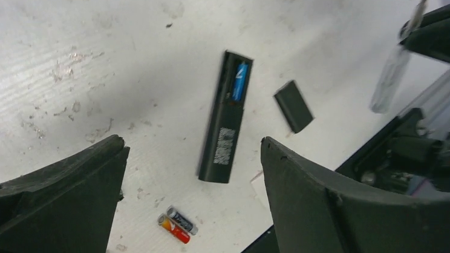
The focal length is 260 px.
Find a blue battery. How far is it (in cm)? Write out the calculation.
Position in the image: (244, 66)
Edges: (235, 100), (243, 63)
Span in pixels = √((243 - 235)² + (100 - 63)²) = 38 px
Real span ≈ 4.4 cm
Distance from the camera = focal length · real span / span in pixels = 260 · 4.4 / 38 = 30.1 cm
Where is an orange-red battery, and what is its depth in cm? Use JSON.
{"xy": [165, 222], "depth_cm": 28.3}
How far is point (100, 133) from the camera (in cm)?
25.7
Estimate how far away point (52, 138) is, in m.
0.241
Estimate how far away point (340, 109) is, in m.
0.396
